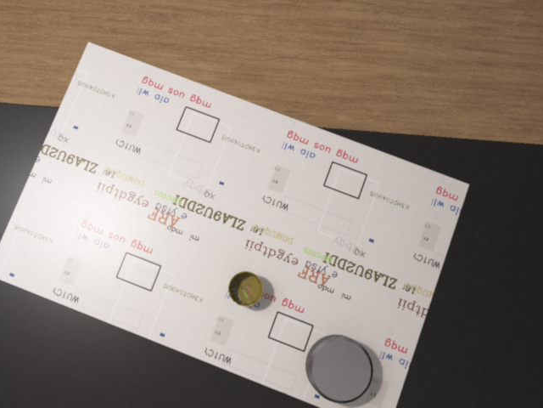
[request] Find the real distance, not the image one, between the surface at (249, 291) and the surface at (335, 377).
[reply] ~15.8cm
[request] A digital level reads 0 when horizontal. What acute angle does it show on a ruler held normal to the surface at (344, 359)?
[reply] ~90°
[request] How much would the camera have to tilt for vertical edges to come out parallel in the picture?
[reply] ~81°
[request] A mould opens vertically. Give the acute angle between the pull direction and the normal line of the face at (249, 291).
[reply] ~0°
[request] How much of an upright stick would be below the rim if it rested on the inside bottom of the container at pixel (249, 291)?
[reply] ~2.8cm
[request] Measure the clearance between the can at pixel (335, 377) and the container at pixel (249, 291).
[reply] ~9.7cm
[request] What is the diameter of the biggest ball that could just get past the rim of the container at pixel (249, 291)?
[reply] ~4.4cm
